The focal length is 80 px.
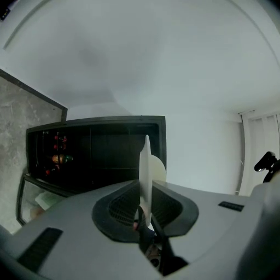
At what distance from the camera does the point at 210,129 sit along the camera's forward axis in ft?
2.530

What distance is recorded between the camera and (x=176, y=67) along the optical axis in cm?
34.3

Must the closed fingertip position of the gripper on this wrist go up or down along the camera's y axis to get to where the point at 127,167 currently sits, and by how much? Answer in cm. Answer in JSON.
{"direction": "down", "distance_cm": 16.0}

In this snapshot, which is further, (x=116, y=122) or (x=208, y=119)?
(x=208, y=119)

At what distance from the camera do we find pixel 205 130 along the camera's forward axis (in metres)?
0.764

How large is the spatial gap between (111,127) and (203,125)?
0.929 m

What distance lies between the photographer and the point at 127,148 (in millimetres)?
622

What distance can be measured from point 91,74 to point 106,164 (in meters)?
0.619

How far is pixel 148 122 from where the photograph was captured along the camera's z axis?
337mm

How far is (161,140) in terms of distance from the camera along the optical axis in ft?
1.065

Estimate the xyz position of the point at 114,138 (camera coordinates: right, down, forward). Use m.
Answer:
(-0.190, -0.010, 0.619)

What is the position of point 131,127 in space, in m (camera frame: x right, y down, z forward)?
(-0.041, -0.062, 0.395)

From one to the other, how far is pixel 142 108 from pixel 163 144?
523 mm

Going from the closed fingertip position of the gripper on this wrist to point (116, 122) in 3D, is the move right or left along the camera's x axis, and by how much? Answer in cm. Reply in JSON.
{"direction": "left", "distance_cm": 11.4}

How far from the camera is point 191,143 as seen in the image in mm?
744

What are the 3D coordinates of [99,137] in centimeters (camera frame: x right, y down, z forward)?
(-31.4, -1.9, 61.3)

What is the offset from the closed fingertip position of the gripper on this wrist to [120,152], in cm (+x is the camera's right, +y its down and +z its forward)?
(-16.3, 4.1, 50.8)

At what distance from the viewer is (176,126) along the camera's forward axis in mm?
743

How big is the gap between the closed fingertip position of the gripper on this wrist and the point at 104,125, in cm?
31.5

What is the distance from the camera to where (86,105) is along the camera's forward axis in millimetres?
717

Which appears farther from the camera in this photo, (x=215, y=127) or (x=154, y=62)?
(x=215, y=127)

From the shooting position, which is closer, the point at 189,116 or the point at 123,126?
the point at 123,126

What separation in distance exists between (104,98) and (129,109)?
0.797 ft

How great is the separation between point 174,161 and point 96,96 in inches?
35.31

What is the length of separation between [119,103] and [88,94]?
11.32 inches
